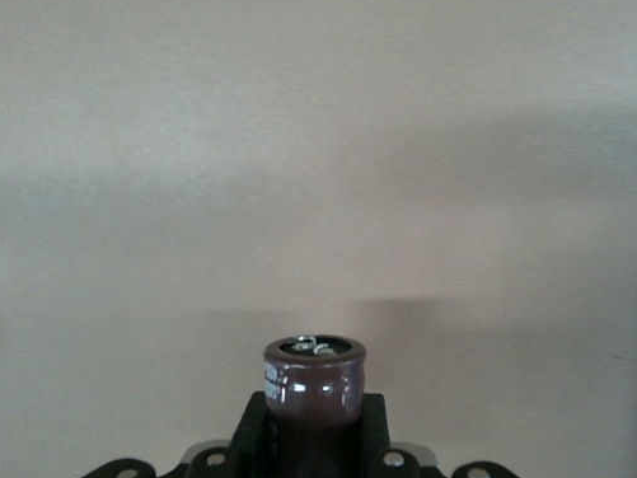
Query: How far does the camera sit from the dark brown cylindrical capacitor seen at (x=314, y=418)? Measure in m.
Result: About 0.133 meters.
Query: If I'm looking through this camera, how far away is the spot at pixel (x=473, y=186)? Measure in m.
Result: About 0.185 meters.
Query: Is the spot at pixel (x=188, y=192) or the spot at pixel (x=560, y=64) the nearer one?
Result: The spot at pixel (x=560, y=64).
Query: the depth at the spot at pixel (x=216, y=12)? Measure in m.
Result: About 0.190 meters.
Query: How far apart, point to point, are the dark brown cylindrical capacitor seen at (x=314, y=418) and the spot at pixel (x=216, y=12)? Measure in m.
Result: About 0.151 meters.
